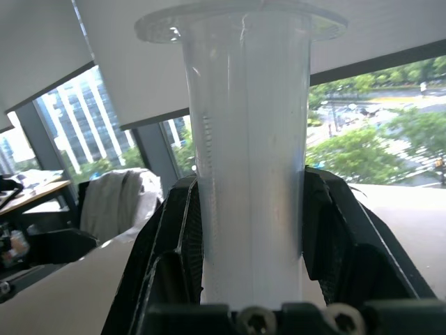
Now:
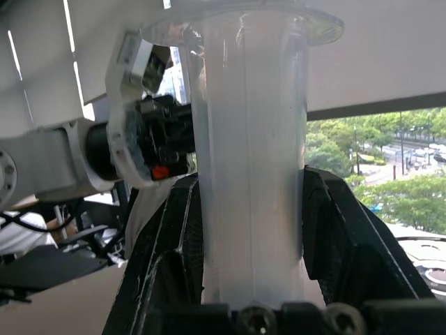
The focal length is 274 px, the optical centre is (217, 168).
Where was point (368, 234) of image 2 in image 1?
on the gripper
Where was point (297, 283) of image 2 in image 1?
on the gripper
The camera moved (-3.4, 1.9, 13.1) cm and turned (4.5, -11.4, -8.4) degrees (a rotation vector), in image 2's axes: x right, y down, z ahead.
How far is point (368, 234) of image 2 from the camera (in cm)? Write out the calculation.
Match in image 1: it moves with the camera, so can't triangulate
Estimated depth ~ 6.1 cm
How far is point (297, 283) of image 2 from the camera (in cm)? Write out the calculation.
Match in image 1: it moves with the camera, so can't triangulate
Estimated depth ~ 9.1 cm
